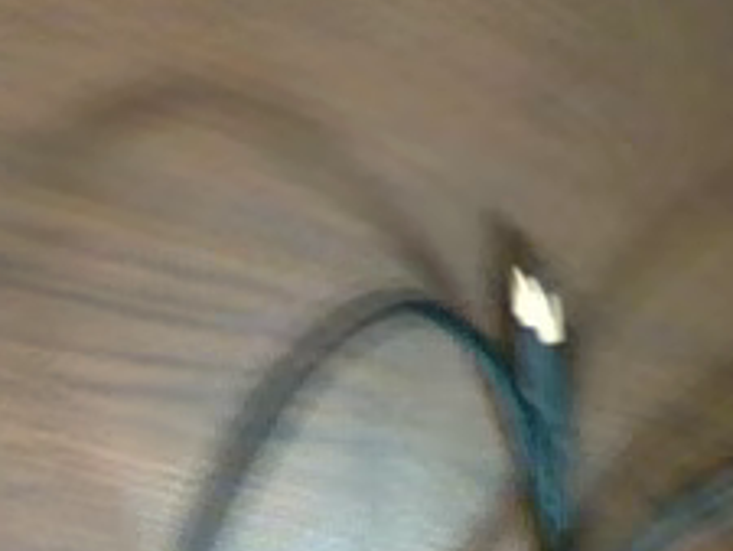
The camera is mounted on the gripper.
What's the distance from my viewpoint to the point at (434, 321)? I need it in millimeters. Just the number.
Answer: 236
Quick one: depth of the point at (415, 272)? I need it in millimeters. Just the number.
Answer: 231
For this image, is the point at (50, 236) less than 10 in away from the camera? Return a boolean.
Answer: true
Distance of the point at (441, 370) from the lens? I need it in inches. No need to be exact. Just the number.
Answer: 9
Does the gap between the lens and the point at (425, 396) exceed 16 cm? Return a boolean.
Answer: true
